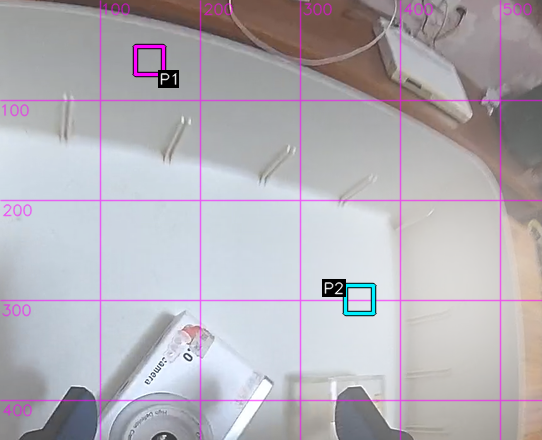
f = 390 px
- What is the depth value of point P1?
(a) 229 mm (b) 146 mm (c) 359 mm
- b
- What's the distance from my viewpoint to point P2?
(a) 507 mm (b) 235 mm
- b
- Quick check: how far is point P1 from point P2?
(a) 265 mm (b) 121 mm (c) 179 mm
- c
